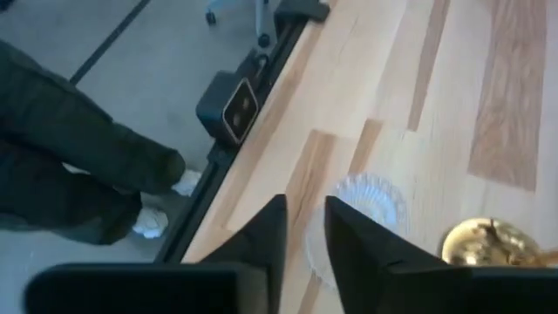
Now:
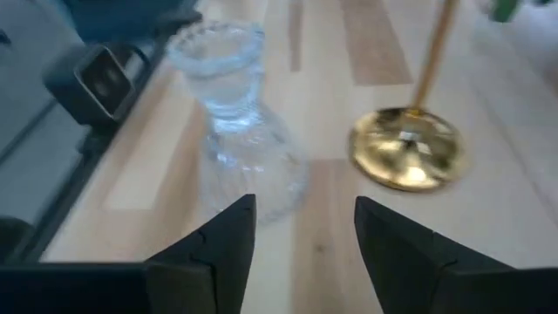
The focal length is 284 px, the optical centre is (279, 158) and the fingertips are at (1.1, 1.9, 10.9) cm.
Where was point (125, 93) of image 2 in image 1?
[252, 115]
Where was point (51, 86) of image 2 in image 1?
[200, 117]
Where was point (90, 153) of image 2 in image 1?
[217, 166]
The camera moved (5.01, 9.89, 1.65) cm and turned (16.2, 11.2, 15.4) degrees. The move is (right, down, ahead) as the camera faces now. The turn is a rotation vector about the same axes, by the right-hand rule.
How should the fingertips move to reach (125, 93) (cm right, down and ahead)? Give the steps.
Same point in image 1: (252, 115)
Lens distortion: small
Without the rotation = (252, 115) rotated by (-16.2, -11.2, -15.4) degrees = (194, 212)
Parallax in y = 212 - 93 = 119 px
Pixels from centre = 212 - 158 = 54 px
Depth = (focal length × move down - pixels from centre × move ahead) / parallax = (284 × 9.89 - 54 × 1.65) / 119 = (2808.76 - 89.1) / 119 = 2719.66 / 119 = 22.9 cm
Right of the camera ≈ -12.6 cm
Down from the camera ≈ -5.3 cm
From the fingertips = (right, down, depth) - fingertips = (-12.6, -5.3, 22.9) - (1.1, 1.9, 10.9) = (-13.7, -7.2, 12.0) cm
If I closed now, would that point be between the fingertips? no
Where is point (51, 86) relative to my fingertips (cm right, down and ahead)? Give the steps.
Same point in image 1: (200, 117)
Lens distortion: small
Without the rotation = (200, 117) rotated by (-16.2, -11.2, -15.4) degrees = (137, 230)
Parallax in y = 230 - 86 = 144 px
Pixels from centre = 230 - 158 = 72 px
Depth = (focal length × move down - pixels from centre × move ahead) / parallax = (284 × 9.89 - 72 × 1.65) / 144 = (2808.76 - 118.8) / 144 = 2689.96 / 144 = 18.7 cm
Right of the camera ≈ -15.2 cm
Down from the camera ≈ -4.8 cm
From the fingertips = (right, down, depth) - fingertips = (-15.2, -4.8, 18.7) - (1.1, 1.9, 10.9) = (-16.3, -6.7, 7.8) cm
If I closed now, would that point be between the fingertips? no
